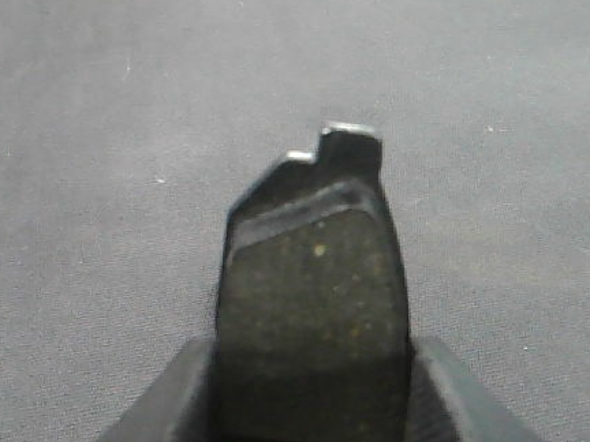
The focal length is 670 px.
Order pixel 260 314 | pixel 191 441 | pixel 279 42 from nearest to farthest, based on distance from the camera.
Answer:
pixel 191 441 < pixel 260 314 < pixel 279 42

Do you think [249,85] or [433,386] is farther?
[249,85]

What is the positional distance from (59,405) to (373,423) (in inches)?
11.80

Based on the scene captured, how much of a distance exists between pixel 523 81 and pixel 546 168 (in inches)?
5.09

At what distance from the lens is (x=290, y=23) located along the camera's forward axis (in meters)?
0.705

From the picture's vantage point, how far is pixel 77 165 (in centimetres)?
53.4

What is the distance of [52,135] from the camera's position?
56.3 cm

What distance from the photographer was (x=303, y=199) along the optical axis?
0.404 ft

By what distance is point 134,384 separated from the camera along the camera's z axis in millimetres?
390

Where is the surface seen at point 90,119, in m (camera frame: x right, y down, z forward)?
(-0.174, -0.087, 0.580)

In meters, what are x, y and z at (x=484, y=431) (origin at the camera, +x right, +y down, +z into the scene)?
(0.026, 0.029, 0.091)

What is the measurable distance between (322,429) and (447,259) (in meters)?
0.341

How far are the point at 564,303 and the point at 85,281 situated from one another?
1.017 feet

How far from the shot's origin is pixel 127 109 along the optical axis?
590mm

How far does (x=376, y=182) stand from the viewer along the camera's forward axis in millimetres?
124

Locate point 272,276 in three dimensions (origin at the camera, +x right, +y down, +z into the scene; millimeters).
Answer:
(-4, 10, 123)

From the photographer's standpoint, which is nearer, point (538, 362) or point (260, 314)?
point (260, 314)

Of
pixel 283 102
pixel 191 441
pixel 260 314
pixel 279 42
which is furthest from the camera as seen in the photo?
pixel 279 42

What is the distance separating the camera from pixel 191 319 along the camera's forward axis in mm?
423

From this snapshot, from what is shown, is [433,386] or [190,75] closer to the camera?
[433,386]

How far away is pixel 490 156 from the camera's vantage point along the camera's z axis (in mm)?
538

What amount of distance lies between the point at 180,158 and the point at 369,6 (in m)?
0.320

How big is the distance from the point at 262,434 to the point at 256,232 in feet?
0.126
